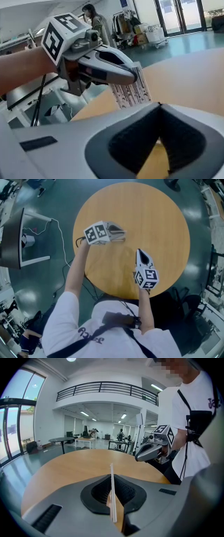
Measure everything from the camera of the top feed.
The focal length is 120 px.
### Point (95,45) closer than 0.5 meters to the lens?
yep

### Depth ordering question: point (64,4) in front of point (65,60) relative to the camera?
nope

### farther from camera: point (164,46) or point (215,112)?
point (164,46)

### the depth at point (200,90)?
about 0.309 meters

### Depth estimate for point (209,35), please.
about 2.337 meters

